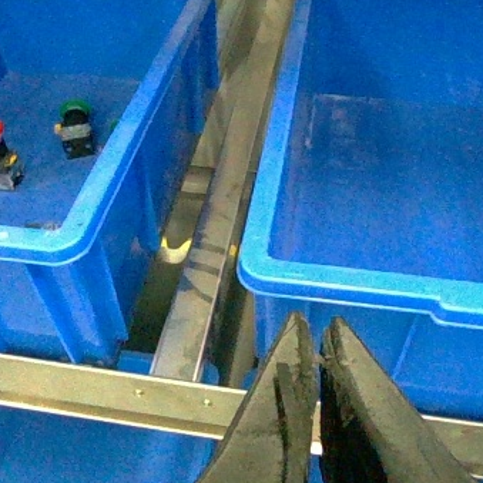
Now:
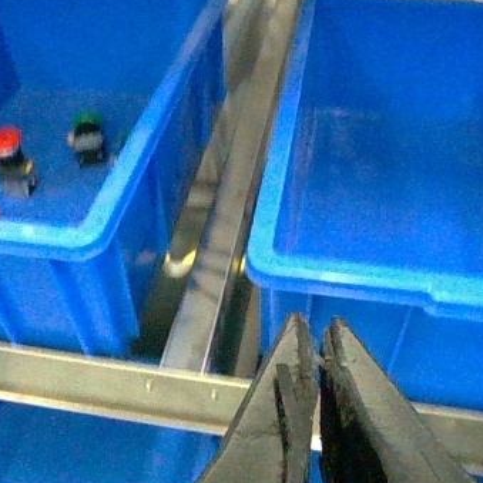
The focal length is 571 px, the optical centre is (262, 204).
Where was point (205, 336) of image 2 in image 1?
[198, 340]
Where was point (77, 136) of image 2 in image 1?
[65, 124]
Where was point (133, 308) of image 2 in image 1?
[120, 310]
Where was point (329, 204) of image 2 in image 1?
[329, 196]
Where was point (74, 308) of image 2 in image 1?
[56, 313]
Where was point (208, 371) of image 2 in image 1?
[201, 375]
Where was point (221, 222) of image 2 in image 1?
[215, 216]
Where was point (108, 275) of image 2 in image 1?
[92, 278]
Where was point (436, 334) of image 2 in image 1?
[443, 342]
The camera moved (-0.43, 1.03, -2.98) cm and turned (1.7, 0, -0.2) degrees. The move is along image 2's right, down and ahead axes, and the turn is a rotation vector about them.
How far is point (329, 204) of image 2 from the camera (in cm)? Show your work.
Same point in image 1: (329, 196)
Lens distortion: small
With the camera's turn undone = (329, 196) rotated by (-1.7, 0, 0.2) degrees = (329, 213)
Parallax in y = 213 - 204 = 9 px, too small to triangulate
Estimated depth ≈ 67.2 cm
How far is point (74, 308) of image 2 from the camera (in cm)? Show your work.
Same point in image 1: (56, 313)
Lens distortion: small
With the camera's turn undone = (56, 313) rotated by (-1.7, 0, 0.2) degrees = (54, 330)
Parallax in y = 330 - 308 = 22 px
Pixels from centre = 330 - 204 = 126 px
Depth = (focal length × move down - pixels from centre × move ahead) / parallax = (571 × 1.03 - 126 × (-2.98)) / 22 = (588.13 - (-375.48)) / 22 = 963.61 / 22 = 43.8 cm
